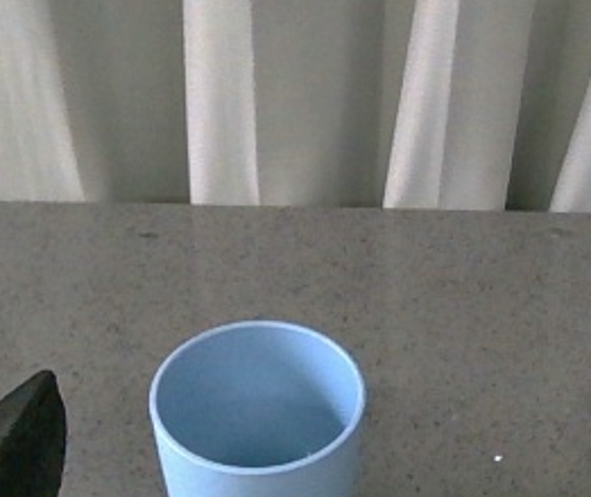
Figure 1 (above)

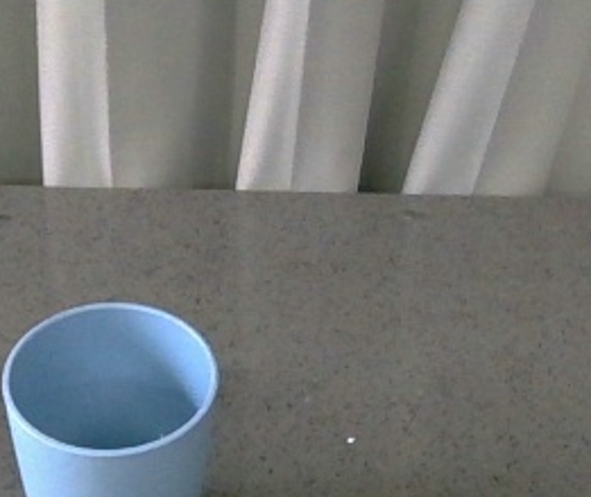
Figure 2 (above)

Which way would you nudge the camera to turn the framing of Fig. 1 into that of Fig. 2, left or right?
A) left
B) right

B

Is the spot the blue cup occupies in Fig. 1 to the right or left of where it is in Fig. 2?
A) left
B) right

B

